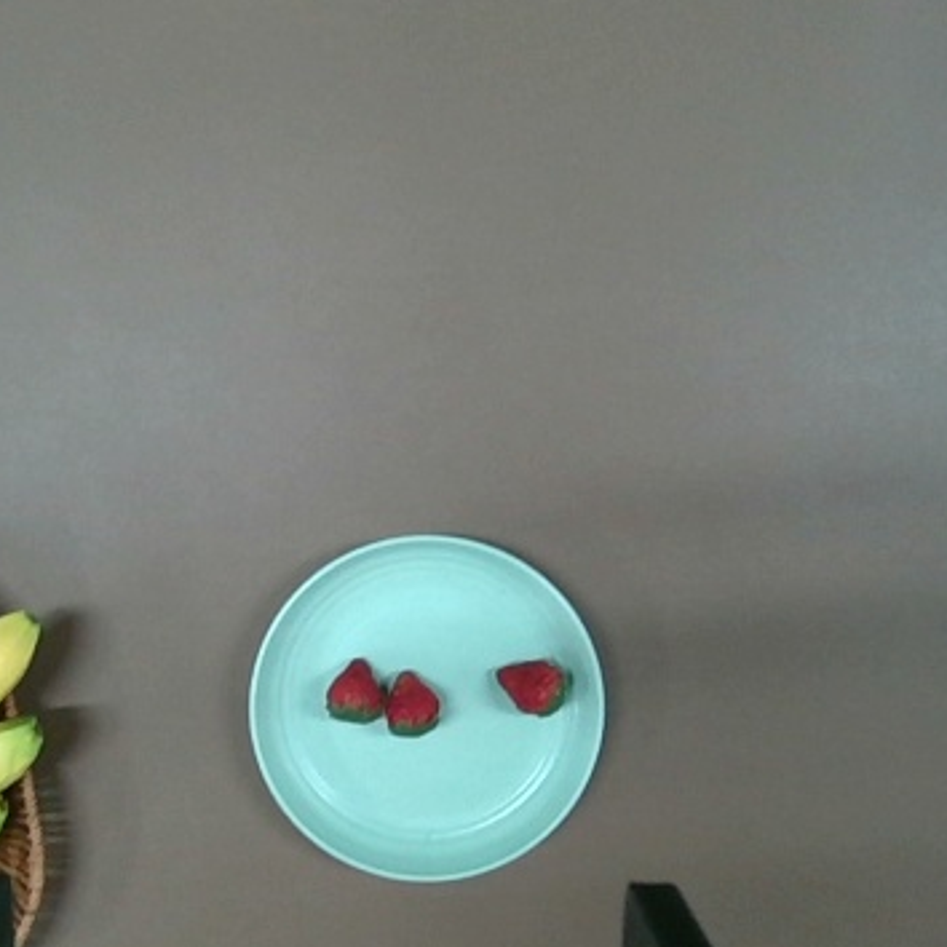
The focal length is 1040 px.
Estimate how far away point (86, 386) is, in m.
0.592
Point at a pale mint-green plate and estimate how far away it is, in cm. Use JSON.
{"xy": [450, 803], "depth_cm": 60.4}
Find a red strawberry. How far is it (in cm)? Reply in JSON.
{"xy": [533, 683], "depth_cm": 57.7}
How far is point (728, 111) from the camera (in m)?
0.572
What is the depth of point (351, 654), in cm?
60.1
